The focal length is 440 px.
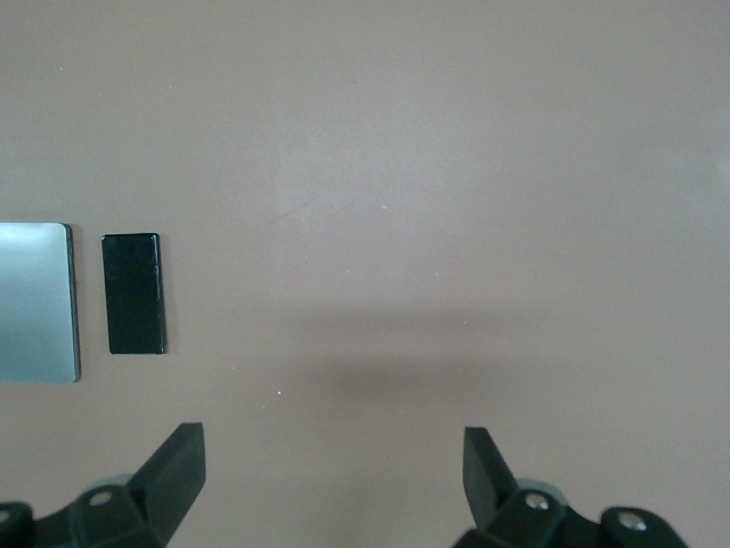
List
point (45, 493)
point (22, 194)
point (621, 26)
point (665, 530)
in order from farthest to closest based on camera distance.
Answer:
point (45, 493)
point (22, 194)
point (621, 26)
point (665, 530)

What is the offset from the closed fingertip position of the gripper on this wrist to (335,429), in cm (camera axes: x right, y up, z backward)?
(-3.2, -14.4, -42.0)

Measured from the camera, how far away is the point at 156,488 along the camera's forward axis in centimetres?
11.6

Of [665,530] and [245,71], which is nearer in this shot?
[665,530]

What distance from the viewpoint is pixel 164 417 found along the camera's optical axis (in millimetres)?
590

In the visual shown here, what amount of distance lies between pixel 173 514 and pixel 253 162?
485mm

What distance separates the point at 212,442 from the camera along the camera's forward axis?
0.591m

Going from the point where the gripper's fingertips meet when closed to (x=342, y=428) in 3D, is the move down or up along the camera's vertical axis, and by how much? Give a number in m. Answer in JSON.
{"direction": "down", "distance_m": 0.143}

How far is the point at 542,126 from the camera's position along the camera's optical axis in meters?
0.538

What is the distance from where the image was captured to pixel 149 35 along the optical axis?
54.1 centimetres

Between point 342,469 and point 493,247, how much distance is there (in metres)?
0.354

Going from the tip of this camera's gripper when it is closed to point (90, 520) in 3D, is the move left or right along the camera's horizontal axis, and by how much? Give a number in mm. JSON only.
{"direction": "left", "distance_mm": 52}

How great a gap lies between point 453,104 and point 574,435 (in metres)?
0.453

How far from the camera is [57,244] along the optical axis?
56.1cm

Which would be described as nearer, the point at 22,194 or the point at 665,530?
the point at 665,530

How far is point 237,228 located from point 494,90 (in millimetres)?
361

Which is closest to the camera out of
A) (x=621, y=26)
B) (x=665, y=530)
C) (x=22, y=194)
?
(x=665, y=530)

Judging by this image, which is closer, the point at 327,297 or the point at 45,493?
the point at 327,297

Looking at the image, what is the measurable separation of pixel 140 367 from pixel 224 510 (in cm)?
22.7

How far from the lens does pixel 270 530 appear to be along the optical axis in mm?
601

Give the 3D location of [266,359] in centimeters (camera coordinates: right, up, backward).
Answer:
(-13.3, -10.9, -57.7)

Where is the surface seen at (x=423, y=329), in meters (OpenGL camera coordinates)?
(0.072, -0.069, -0.567)

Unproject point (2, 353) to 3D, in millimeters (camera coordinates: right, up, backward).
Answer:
(-483, -103, -578)

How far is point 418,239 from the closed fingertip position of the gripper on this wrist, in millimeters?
413

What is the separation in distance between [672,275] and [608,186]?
0.140 meters

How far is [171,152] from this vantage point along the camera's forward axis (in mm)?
555

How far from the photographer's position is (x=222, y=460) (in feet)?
1.946
